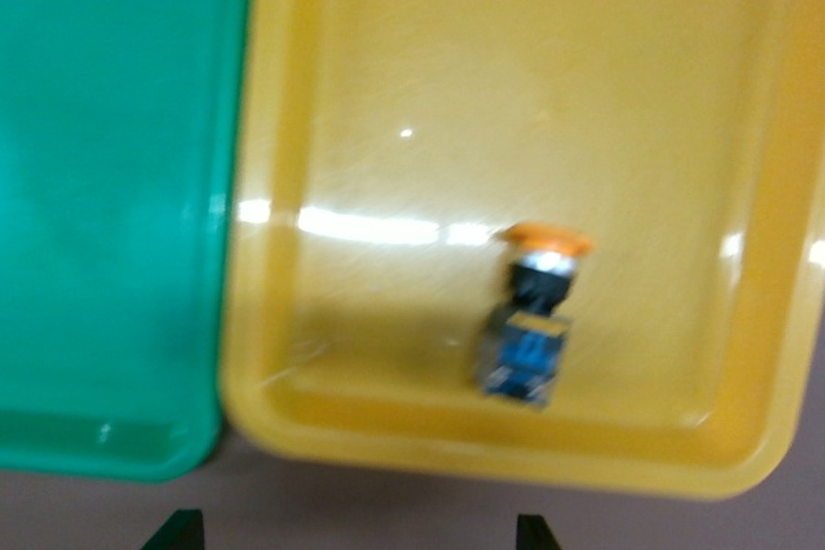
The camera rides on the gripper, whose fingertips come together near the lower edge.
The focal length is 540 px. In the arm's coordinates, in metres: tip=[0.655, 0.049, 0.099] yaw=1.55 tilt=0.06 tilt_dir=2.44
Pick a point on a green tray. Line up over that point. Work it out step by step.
Green tray: at (98, 106)
Where the gripper would land: (367, 453)
Offset right in the picture ≈ -0.123 m
Offset up in the picture ≈ 0.160 m
Picture right, in the arm's axes = (cos(yaw), sin(yaw)) = (cos(1.55), sin(1.55)) = (0.021, 1.000)
Picture up, in the arm's axes = (-sin(yaw), cos(yaw)) = (-1.000, 0.021)
Move = offset right · picture right + offset up · picture up = -0.123 · (0.021, 1.000) + 0.160 · (-1.000, 0.021) = (-0.163, -0.120) m
Target = tip + move = (0.655, 0.049) + (-0.163, -0.120) = (0.492, -0.071) m
Length of the move = √((-0.163)² + (-0.120)²) = 0.202 m
Lined up already (within 0.02 m)? 0.202 ≥ 0.02, so no
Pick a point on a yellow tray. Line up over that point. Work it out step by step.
Yellow tray: at (659, 127)
Where the gripper would land: (367, 453)
Offset right in the picture ≈ 0.143 m
Offset up in the picture ≈ 0.151 m
Picture right, in the arm's axes = (cos(yaw), sin(yaw)) = (cos(1.55), sin(1.55)) = (0.021, 1.000)
Picture up, in the arm's axes = (-sin(yaw), cos(yaw)) = (-1.000, 0.021)
Move = offset right · picture right + offset up · picture up = 0.143 · (0.021, 1.000) + 0.151 · (-1.000, 0.021) = (-0.148, 0.146) m
Target = tip + move = (0.655, 0.049) + (-0.148, 0.146) = (0.507, 0.195) m
Length of the move = √((-0.148)² + 0.146²) = 0.208 m
Lined up already (within 0.02 m)? 0.208 ≥ 0.02, so no
